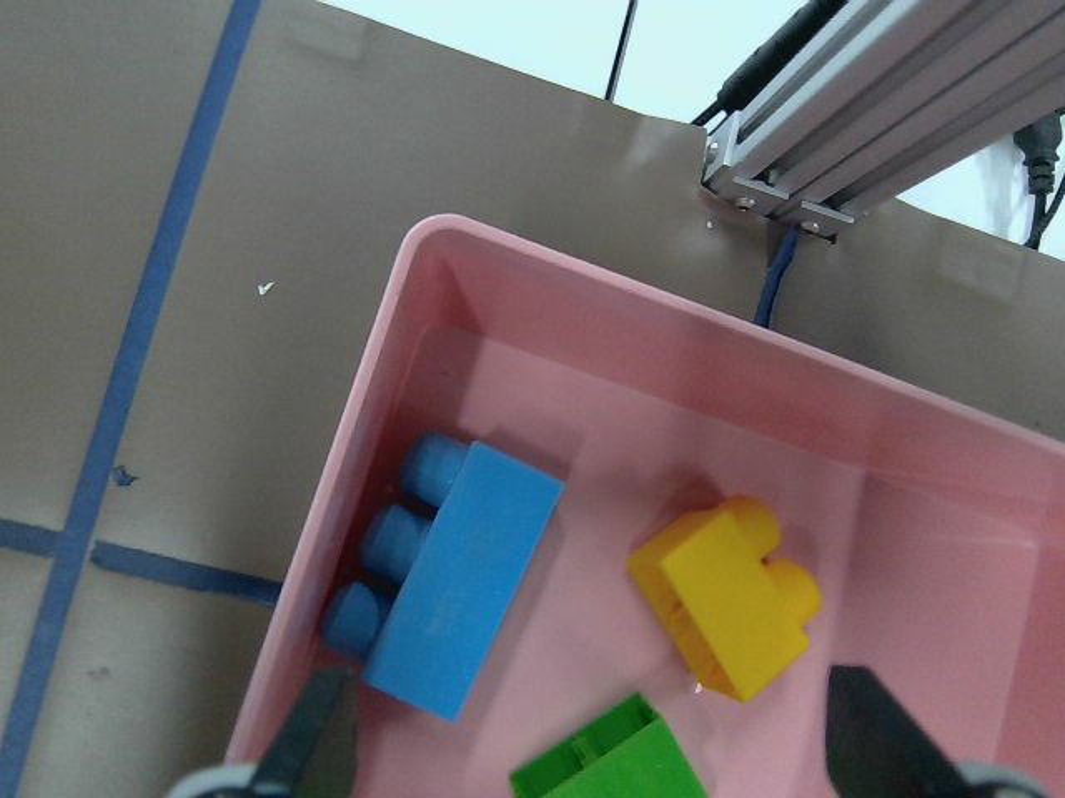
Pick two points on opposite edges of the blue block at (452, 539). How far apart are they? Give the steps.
Physical size: about 9.7 cm
Opposite edges: (384, 690), (494, 449)
Apparent size = sqrt((494 - 384)^2 + (690 - 449)^2) = 265 px
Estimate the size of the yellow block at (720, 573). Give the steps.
Physical size: about 7.1 cm
Opposite edges: (685, 516), (781, 670)
Apparent size = sqrt((781 - 685)^2 + (670 - 516)^2) = 181 px
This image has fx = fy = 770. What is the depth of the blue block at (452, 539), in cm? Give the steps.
Distance from the camera = focal length * physical size / apparent size = 770 * 9.7 / 265 = 28.2 cm
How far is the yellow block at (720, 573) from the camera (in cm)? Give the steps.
Distance from the camera = focal length * physical size / apparent size = 770 * 7.1 / 181 = 30.2 cm
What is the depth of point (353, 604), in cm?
28.6
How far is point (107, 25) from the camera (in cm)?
32.5
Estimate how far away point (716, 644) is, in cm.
30.4
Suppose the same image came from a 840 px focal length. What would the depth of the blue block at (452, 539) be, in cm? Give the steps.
Distance from the camera = focal length * physical size / apparent size = 840 * 9.7 / 265 = 30.7 cm
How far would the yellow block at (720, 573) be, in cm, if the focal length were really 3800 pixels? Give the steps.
Distance from the camera = focal length * physical size / apparent size = 3800 * 7.1 / 181 = 149.1 cm
